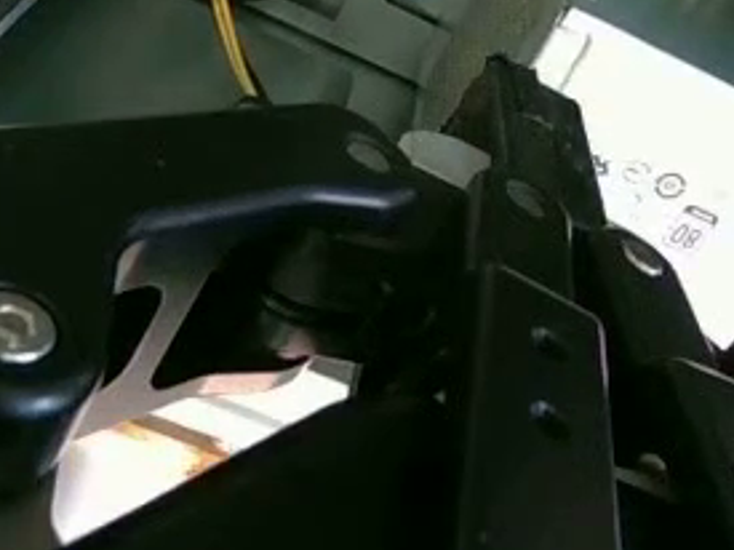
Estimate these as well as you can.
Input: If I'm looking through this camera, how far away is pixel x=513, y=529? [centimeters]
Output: 7.1 centimeters
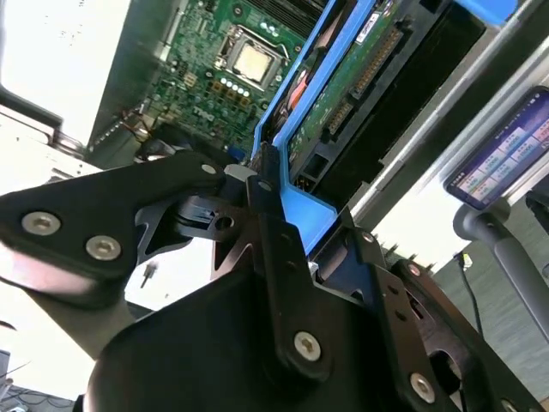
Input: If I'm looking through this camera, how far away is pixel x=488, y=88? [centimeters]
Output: 24.5 centimeters
